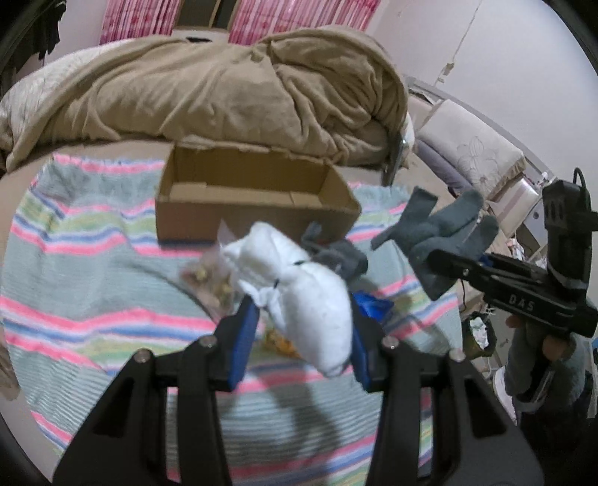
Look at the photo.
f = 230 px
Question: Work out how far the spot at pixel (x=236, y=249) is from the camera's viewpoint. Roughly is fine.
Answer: roughly 0.12 m

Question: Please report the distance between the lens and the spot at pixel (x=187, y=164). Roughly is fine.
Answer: roughly 0.29 m

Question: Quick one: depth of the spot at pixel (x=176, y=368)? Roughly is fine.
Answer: roughly 0.06 m

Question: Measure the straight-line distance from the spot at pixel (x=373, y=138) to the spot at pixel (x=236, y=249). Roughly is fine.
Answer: roughly 0.66 m

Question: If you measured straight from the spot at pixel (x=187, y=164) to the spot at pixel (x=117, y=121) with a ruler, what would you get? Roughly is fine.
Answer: roughly 0.29 m

